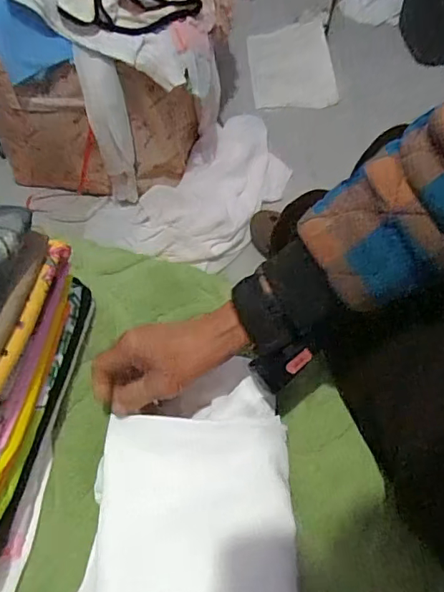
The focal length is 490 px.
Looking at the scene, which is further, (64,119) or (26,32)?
(64,119)

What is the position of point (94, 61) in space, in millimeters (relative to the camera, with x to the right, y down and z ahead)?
(-209, -377, 824)

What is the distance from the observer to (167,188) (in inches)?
43.16

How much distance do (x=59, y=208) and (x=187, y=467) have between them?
87.1cm

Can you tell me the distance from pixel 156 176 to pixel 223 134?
0.634ft

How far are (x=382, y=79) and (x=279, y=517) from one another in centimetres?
129.5

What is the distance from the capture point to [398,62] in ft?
4.51

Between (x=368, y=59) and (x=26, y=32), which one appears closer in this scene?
(x=26, y=32)

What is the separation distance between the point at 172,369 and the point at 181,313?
0.16 metres

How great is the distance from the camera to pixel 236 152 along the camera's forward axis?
1.15 m

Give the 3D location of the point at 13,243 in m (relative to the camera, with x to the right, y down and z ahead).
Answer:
(-0.149, -0.036, 0.349)

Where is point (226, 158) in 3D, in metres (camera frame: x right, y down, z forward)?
(0.009, -0.307, 1.143)

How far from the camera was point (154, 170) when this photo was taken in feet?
3.46

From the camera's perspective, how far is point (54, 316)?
1.411ft

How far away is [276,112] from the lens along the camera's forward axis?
123.3 cm

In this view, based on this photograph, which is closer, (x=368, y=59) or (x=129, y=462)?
(x=129, y=462)

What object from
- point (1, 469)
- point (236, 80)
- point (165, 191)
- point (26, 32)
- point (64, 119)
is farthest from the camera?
point (236, 80)

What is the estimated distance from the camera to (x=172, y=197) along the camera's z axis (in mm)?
1093

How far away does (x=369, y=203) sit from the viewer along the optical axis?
1.060 ft

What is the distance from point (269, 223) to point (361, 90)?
582 millimetres

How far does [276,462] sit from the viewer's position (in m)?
0.39

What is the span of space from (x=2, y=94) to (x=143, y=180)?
0.30 m

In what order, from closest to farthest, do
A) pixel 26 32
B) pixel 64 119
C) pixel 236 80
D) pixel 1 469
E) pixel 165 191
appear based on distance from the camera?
pixel 1 469 → pixel 26 32 → pixel 64 119 → pixel 165 191 → pixel 236 80
